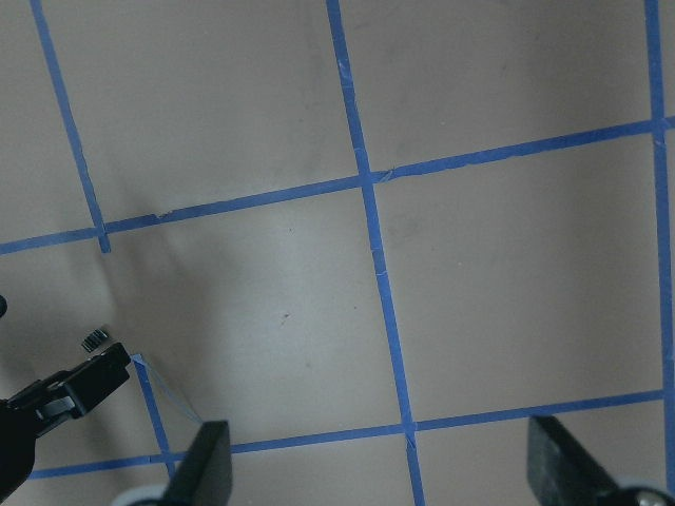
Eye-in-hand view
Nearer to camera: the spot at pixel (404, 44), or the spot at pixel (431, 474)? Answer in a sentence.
Comparing how far the spot at pixel (404, 44) and the spot at pixel (431, 474) are from the camera, the nearer is the spot at pixel (404, 44).
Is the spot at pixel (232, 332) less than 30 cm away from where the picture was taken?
no
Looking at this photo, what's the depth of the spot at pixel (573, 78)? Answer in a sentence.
The distance from the camera to the spot at pixel (573, 78) is 39.0 cm.
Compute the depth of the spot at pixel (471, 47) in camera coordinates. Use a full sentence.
The distance from the camera to the spot at pixel (471, 47) comes out to 39.1 cm.
